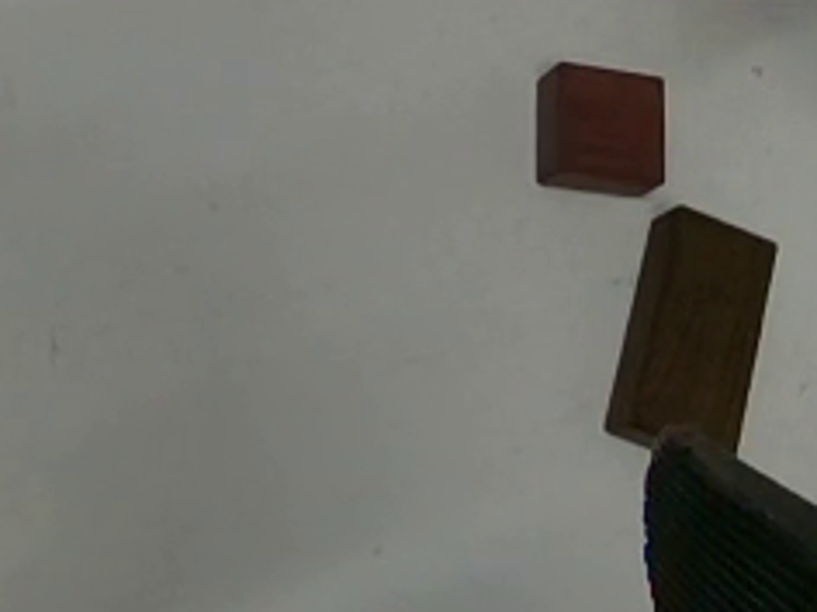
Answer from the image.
Question: If someone slid the dark red cube near (600,122) over to the dark block near (707,271), would it travel up or down in the frame?
Answer: down

Question: Does the dark red cube near (600,122) measure more than 2 inches in width? Write 1 for yes and 0 for no.
Answer: 0

Question: The camera is staying still. Which way should the dark red cube near (600,122) move so it's centred from side to side in the photo?
Answer: left

Question: Which side of the image should the dark block near (707,271) move toward to become horizontally centred?
Answer: left

